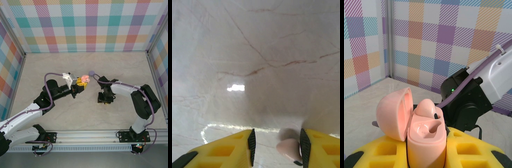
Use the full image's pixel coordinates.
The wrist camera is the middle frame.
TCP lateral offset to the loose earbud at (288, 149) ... Right by 0.7 centimetres.
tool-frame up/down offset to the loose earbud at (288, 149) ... Down by 0.5 centimetres.
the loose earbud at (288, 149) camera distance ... 8.9 centimetres.
